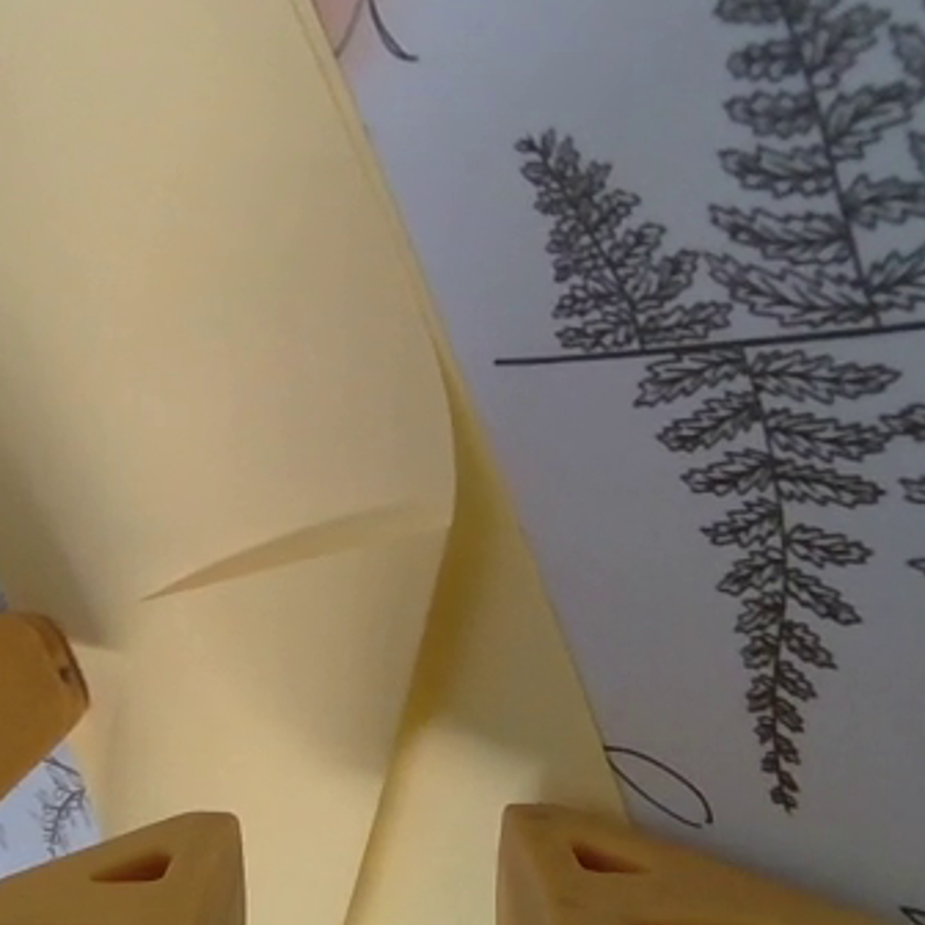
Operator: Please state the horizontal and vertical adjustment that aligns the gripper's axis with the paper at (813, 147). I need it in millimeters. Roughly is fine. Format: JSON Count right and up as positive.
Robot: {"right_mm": 25, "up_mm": 61}
